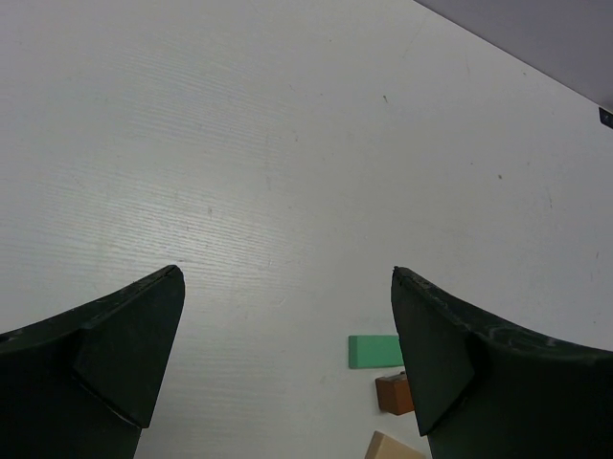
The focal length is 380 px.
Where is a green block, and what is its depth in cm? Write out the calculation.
Pixel: (371, 351)
Endpoints: (376, 336), (376, 367)
Size in pixels = 367 - 336 = 31 px
Real size: about 3.0 cm
Distance = focal length * real size / size in pixels = 380 * 3.0 / 31 = 36.8 cm
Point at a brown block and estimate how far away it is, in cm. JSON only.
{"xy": [395, 399], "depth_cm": 35.2}
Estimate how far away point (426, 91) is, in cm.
48.7
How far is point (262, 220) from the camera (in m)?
0.358
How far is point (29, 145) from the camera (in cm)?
28.7
